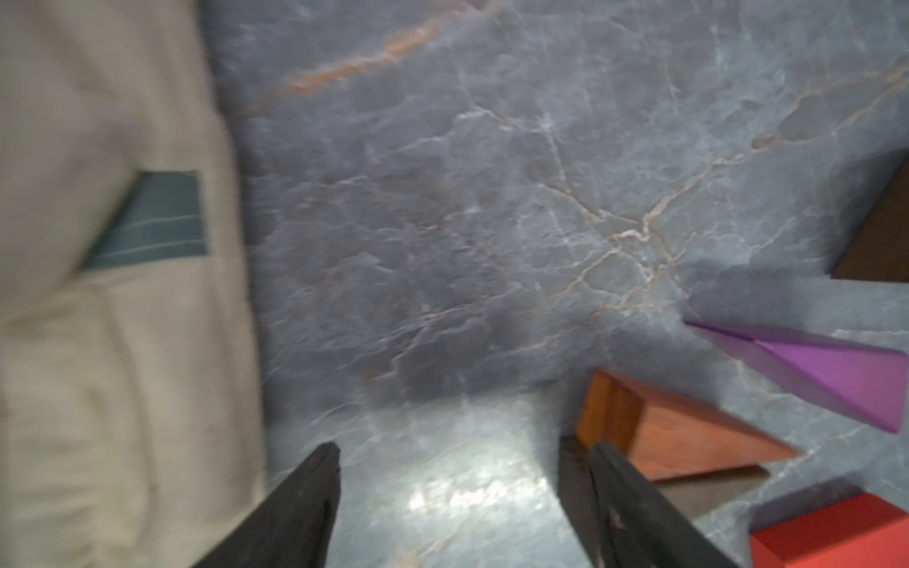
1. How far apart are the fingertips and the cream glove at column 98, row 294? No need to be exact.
4 in
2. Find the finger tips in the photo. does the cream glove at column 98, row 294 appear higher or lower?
higher
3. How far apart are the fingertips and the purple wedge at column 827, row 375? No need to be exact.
5 in
